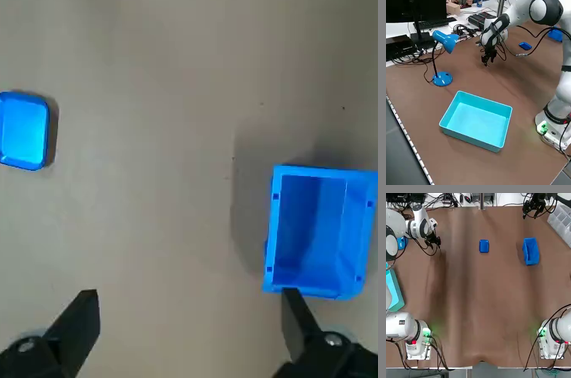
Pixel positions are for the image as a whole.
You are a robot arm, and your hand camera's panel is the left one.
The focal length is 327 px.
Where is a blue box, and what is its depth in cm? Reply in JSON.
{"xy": [319, 230], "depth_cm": 44.3}
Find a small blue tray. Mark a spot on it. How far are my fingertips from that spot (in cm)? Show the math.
Where the fingertips would meet: at (192, 291), depth ~ 15.6 cm
Small blue tray: at (21, 131), depth ~ 48.1 cm
Forward = object depth - fingertip depth = 48.1 - 15.6 = 32.5 cm
Right of the fingertips ~ -27.3 cm
Down from the fingertips ~ -12.3 cm
Total distance = sqrt(forward**2 + right**2 + down**2) = sqrt(32.5**2 + (-27.3)**2 + (-12.3)**2) = 44.2 cm
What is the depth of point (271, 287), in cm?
42.2
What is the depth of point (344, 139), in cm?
42.1
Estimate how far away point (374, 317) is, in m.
0.454
